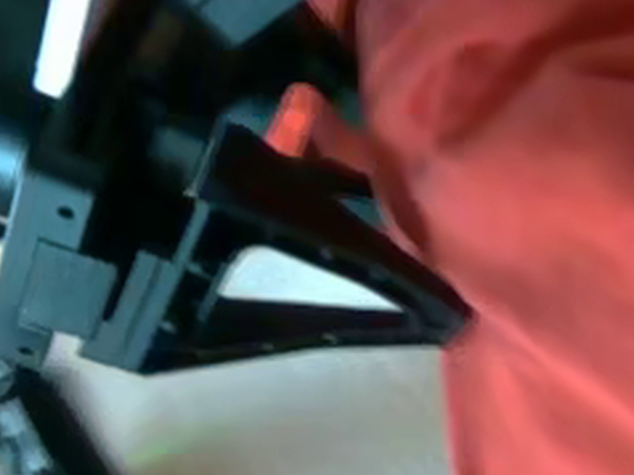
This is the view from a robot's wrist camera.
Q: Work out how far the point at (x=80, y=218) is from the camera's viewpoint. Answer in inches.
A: 6.7 inches
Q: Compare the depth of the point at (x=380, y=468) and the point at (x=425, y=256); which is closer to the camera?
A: the point at (x=425, y=256)
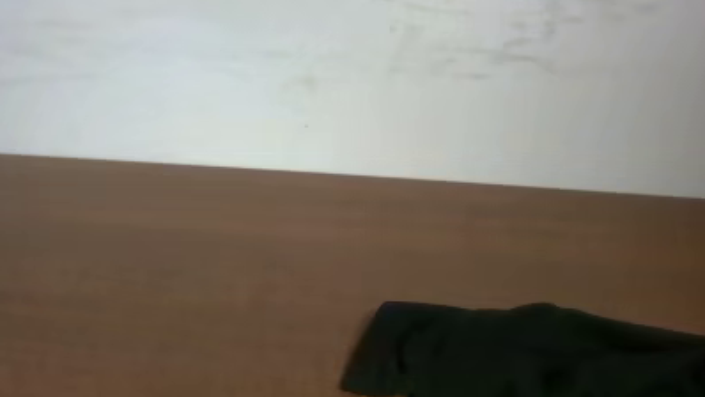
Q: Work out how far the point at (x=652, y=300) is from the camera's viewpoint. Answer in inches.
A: 17.5 inches
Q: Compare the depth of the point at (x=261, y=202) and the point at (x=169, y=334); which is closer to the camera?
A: the point at (x=169, y=334)
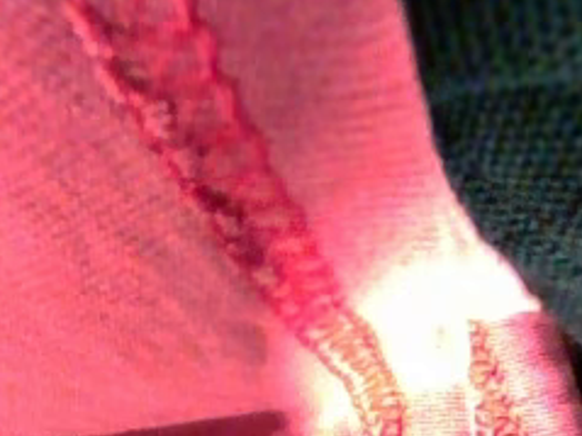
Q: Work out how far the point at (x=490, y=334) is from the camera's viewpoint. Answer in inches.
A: 3.1 inches
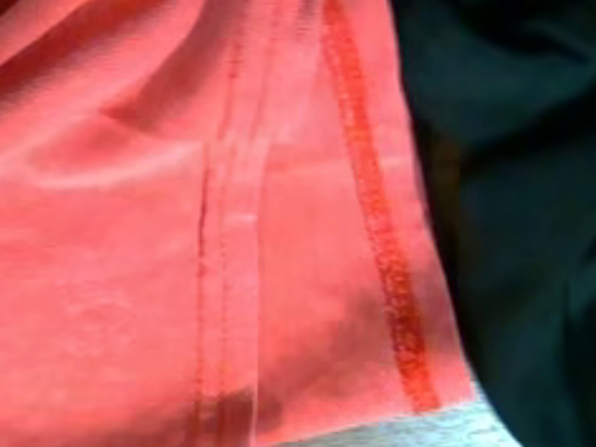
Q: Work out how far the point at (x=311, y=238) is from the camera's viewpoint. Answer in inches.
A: 7.8 inches
